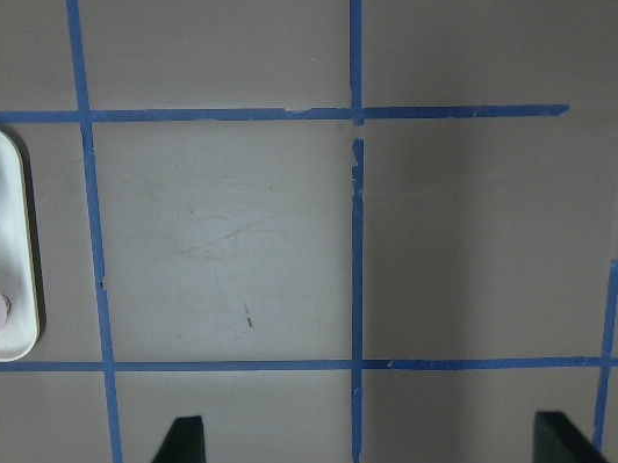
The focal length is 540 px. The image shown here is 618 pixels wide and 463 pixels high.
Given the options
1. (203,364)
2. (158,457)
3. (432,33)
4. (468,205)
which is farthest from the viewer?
(203,364)

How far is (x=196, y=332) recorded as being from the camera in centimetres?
52.1

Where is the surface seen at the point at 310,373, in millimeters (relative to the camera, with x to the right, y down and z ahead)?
(2, 138, 526)

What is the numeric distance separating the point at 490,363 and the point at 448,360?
0.134 feet

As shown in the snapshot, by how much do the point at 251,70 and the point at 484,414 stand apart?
397 mm

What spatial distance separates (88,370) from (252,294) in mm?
180

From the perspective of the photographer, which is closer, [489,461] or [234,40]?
[234,40]

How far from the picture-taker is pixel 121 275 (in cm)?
51.1

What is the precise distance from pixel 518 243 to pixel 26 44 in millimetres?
470

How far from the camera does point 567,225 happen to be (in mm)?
488

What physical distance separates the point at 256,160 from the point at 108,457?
0.339 m

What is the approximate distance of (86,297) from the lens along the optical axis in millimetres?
517

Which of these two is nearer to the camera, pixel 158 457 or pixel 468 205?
pixel 158 457

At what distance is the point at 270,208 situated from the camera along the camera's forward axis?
493 mm

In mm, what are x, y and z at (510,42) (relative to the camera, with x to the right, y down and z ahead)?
(172, -162, 456)

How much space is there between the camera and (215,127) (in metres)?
0.479

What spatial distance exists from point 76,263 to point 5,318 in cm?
8.4

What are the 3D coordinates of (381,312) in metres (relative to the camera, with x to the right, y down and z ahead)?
(0.069, 0.077, 0.511)

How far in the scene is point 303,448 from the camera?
0.543 m

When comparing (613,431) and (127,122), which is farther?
(613,431)

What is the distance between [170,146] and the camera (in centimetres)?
48.4

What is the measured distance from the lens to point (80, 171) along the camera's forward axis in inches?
19.34

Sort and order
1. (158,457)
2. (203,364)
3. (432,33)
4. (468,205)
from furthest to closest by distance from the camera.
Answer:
(203,364)
(468,205)
(432,33)
(158,457)
